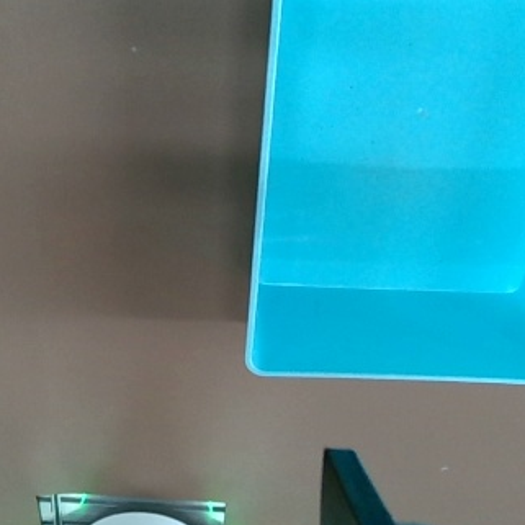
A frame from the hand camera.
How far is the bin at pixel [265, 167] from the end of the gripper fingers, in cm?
About 23.6cm

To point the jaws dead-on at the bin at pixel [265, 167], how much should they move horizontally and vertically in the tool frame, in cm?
Right by 6.1cm; up by 7.4cm

